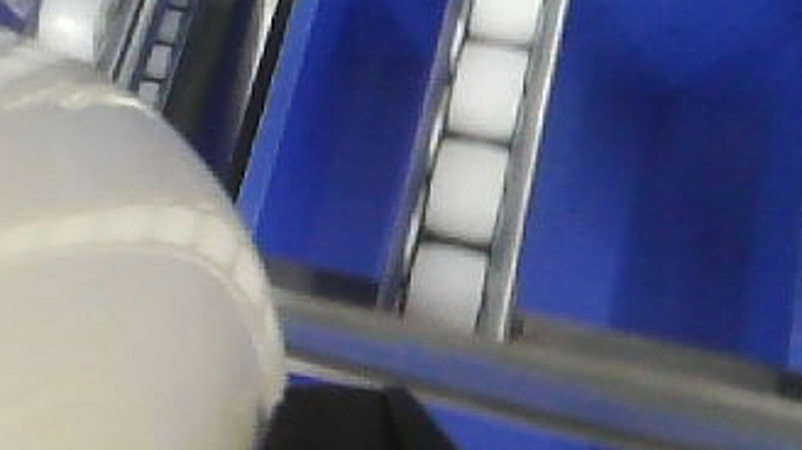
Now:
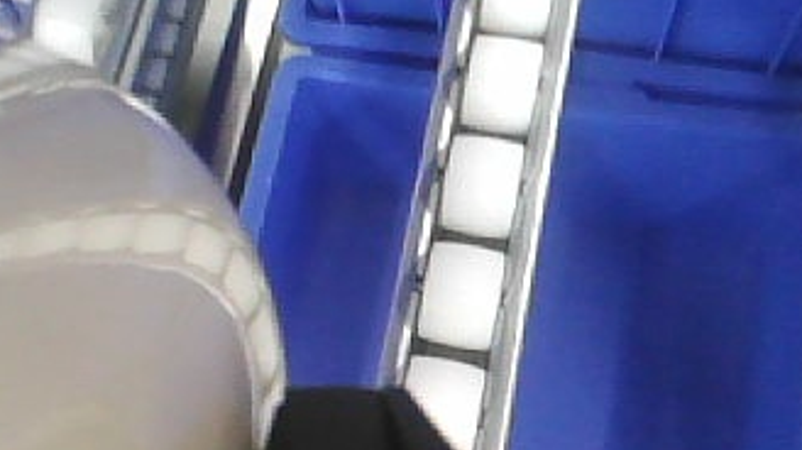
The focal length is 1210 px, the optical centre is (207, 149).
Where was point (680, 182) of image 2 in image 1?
[692, 41]
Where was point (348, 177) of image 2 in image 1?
[376, 43]
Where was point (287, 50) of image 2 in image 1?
out of view
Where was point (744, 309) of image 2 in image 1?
[749, 162]
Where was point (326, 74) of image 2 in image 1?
out of view
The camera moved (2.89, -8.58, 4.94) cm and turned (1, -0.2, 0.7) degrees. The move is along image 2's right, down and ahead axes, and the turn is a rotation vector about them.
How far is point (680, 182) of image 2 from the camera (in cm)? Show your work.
Same point in image 1: (692, 41)
Lens distortion: small
Corrected for the turn = (692, 41) rotated by (-1, 0.2, -0.7) degrees = (695, 56)
Disparity in y = 56 − 182 = -126 px
Pixels from centre = 56 − 149 = -93 px
Depth = (focal length × move down − pixels from centre × move ahead) / disparity = (1210 × (-8.58) − (-93) × 4.94) / (-126) = (-10381.8 − (-459.42)) / (-126) = -9922.38 / (-126) = 78.7 cm
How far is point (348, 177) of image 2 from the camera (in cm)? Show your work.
Same point in image 1: (376, 43)
Lens distortion: small
Corrected for the turn = (376, 43) rotated by (-1, 0.2, -0.7) degrees = (379, 62)
Disparity in y = 62 − 177 = -115 px
Pixels from centre = 62 − 149 = -87 px
Depth = (focal length × move down − pixels from centre × move ahead) / disparity = (1210 × (-8.58) − (-87) × 4.94) / (-115) = (-10381.8 − (-429.78)) / (-115) = -9952.02 / (-115) = 86.5 cm
